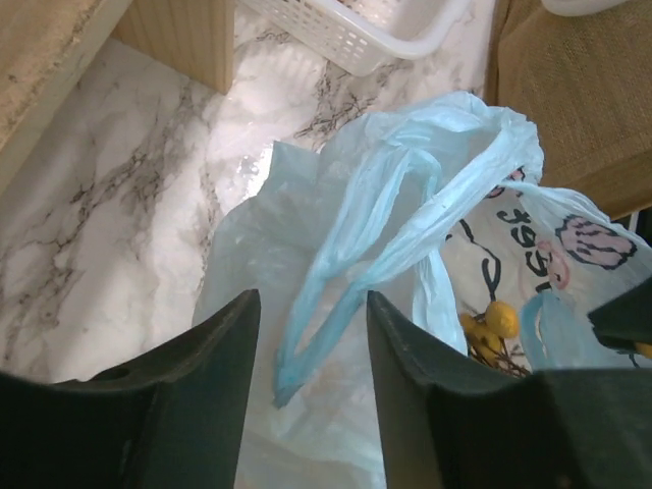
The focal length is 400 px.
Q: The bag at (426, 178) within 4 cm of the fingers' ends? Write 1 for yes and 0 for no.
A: 0
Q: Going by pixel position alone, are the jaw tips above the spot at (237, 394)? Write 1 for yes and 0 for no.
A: 1
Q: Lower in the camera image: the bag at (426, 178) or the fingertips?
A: the fingertips
